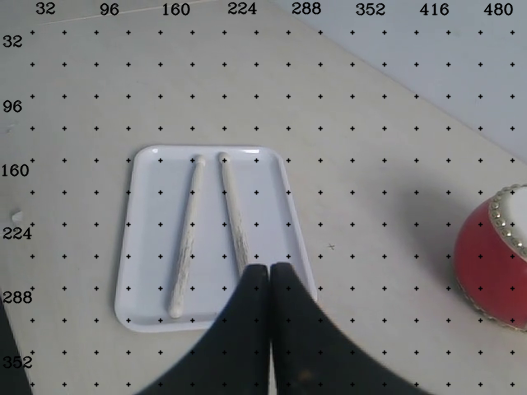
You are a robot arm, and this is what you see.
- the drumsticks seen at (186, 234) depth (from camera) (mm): 452
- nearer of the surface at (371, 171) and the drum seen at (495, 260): drum seen at (495, 260)
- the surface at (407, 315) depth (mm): 416
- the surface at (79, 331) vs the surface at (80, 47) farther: surface at (80, 47)
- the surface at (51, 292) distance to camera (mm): 388
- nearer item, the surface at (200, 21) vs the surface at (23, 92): surface at (23, 92)
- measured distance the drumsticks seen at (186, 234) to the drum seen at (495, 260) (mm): 310
